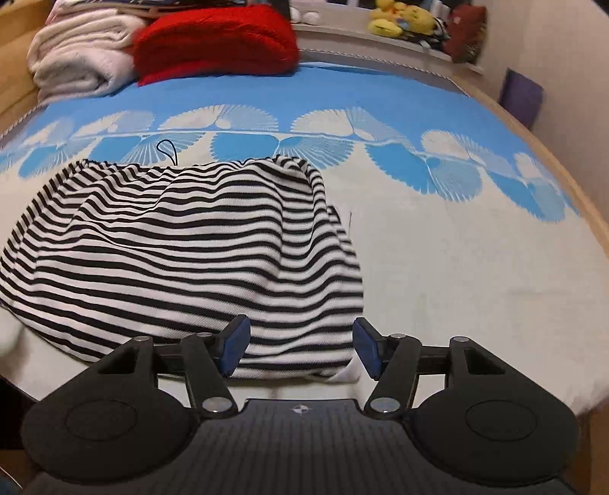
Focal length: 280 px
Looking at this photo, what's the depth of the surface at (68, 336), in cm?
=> 20.5 centimetres
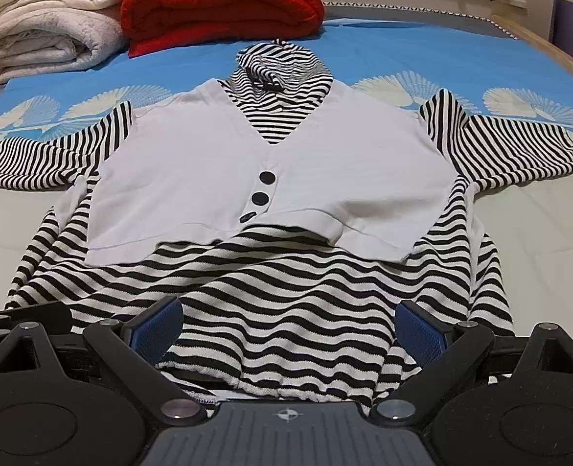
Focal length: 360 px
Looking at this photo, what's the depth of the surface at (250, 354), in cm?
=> 28.8 centimetres
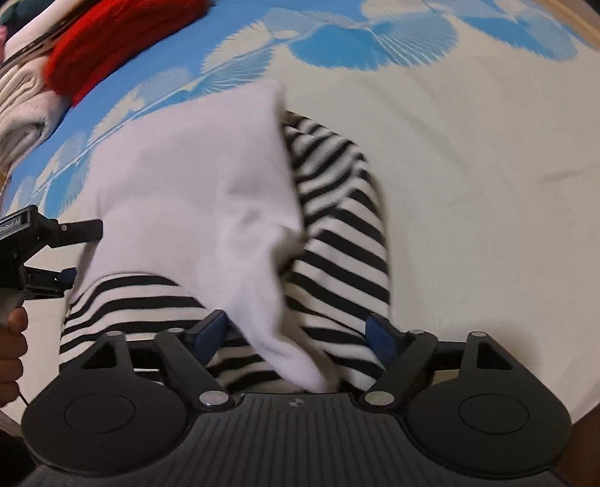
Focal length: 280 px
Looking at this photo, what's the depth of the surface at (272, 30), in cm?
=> 37.3 centimetres
